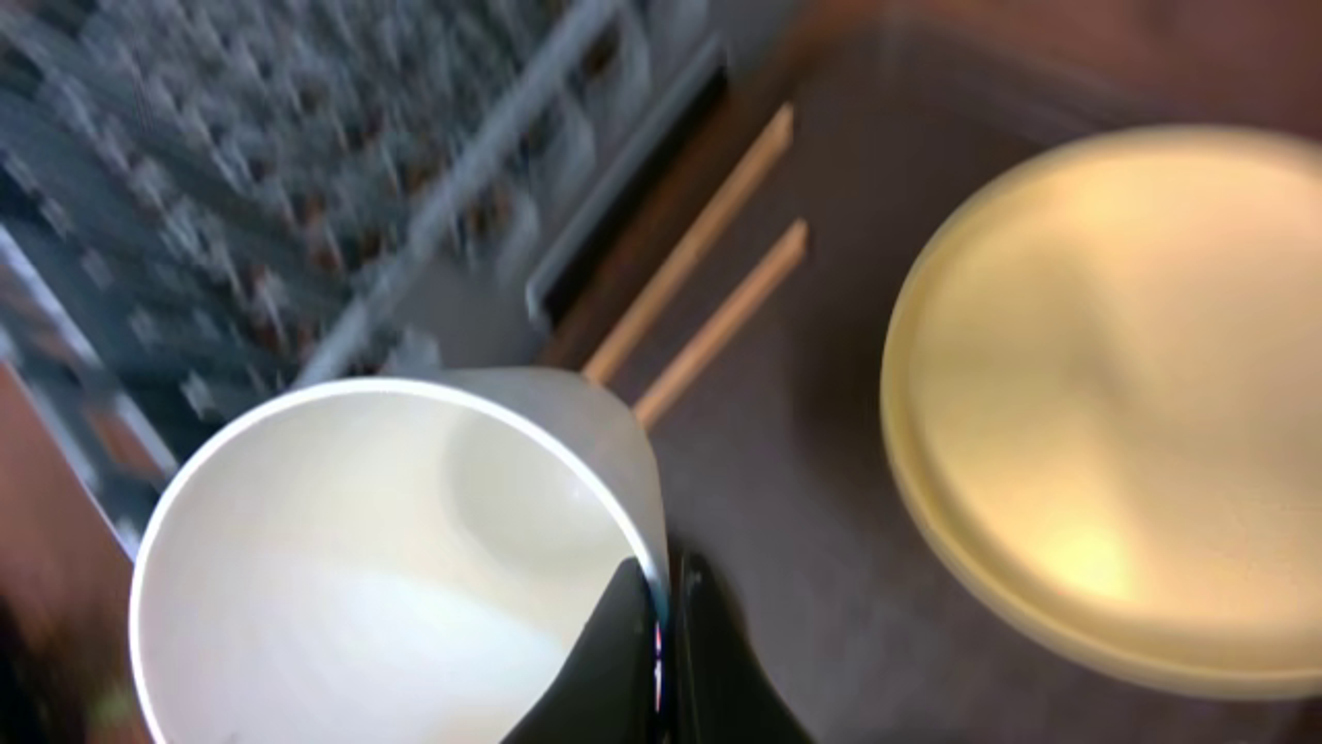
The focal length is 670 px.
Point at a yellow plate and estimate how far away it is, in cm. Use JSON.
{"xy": [1104, 364], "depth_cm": 24.6}
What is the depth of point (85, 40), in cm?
50.0
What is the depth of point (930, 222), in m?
0.280
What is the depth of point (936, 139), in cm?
28.8
